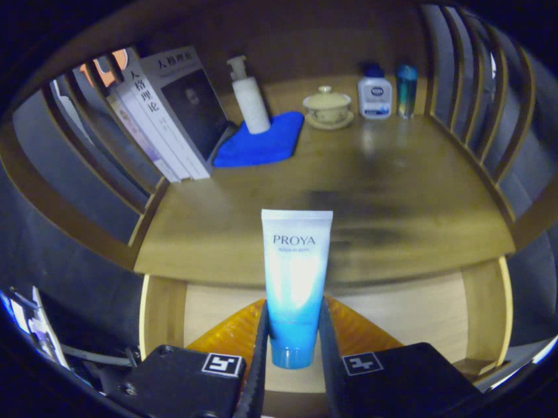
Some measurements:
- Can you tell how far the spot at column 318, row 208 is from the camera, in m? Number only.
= 0.241
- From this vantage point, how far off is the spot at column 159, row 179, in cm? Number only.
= 34.1
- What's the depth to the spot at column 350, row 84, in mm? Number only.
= 304
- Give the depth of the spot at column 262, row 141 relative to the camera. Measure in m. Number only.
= 0.333
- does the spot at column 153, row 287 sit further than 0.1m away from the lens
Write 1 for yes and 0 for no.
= 1
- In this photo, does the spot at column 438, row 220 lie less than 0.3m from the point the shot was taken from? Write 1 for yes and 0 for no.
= 1
